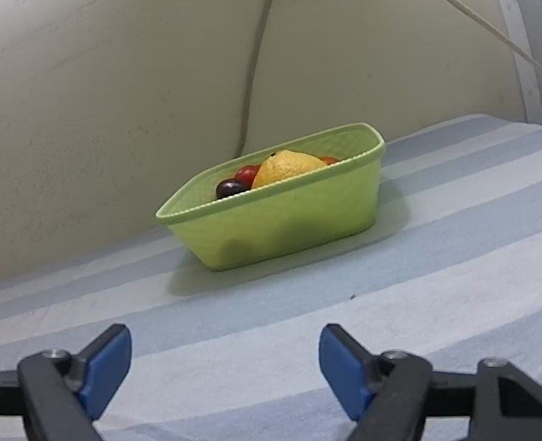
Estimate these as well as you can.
Query: Can you estimate how far pixel x=57, y=301 is from pixel x=182, y=64? Report lengths in cm. Format: JSON
Result: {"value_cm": 29.3}
Query: Let me check the distance from pixel x=292, y=391 to pixel x=3, y=159. Report lengths in cm. Format: JSON
Result: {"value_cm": 50.6}
Query: hey which is further back, pixel x=292, y=391 or pixel x=121, y=159
Format: JSON
Result: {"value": "pixel x=121, y=159"}
Query: From where this photo was taken, how far away is pixel x=182, y=64? Report lengths in cm. Format: JSON
Result: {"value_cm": 48.9}
Query: Now determine: pixel x=3, y=159 or pixel x=411, y=208, which is farther from the camera? Format: JSON
Result: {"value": "pixel x=3, y=159"}
Query: When you look at this photo, can you tell me which of the two, pixel x=467, y=133 or pixel x=57, y=301, is positioned farther away from the camera that took it? Format: JSON
Result: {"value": "pixel x=467, y=133"}
